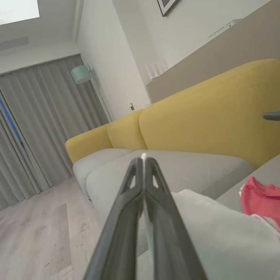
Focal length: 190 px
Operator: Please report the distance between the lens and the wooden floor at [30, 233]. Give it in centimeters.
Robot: Approx. 165.3 cm.
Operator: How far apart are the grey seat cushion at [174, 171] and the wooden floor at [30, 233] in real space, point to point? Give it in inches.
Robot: Approx. 62.7 in.
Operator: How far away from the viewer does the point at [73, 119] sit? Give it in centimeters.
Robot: Approx. 348.5 cm.
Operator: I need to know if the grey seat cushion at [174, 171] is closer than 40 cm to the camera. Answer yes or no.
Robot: No.
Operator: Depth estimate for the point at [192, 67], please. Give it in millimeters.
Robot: Approx. 1293 mm.
